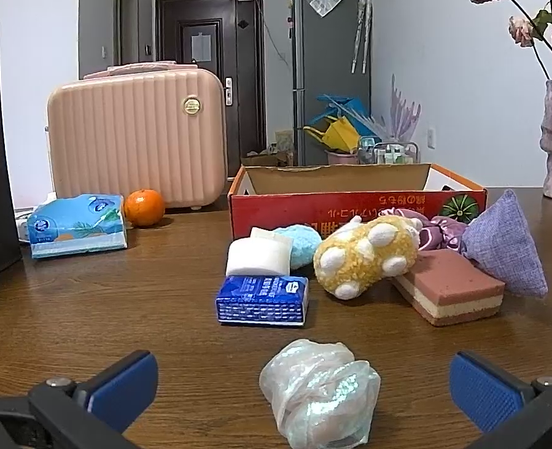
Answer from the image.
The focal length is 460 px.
In the comparison between the red cardboard box seen at (356, 198) and the blue tissue pack seen at (261, 301), the closer to the camera is the blue tissue pack.
The white roll seen at (258, 257) has a depth from the camera of 42.0 centimetres.
Between the wooden table seen at (63, 310) and the purple sachet seen at (507, 242), the one lying at greater depth is the wooden table.
The photo places the yellow plush toy seen at (365, 254) at a depth of 40.2 centimetres.
